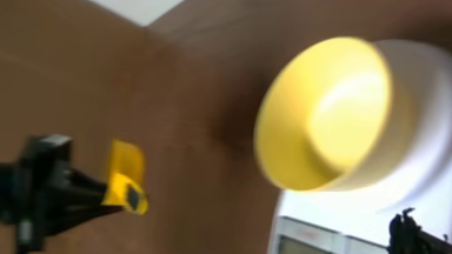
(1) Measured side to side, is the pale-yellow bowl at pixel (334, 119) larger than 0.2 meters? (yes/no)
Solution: No
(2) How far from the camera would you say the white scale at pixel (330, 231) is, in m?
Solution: Approximately 0.308 meters
